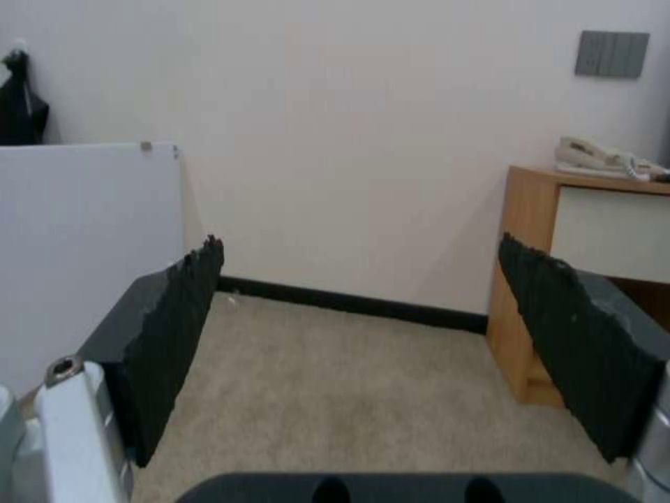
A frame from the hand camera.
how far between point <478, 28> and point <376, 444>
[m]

0.911 meters

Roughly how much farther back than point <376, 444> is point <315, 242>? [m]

0.481 meters

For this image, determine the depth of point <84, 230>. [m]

0.856 meters

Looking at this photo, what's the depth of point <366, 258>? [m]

1.193 meters

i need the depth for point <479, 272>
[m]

1.140 meters

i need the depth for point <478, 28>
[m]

0.997 meters

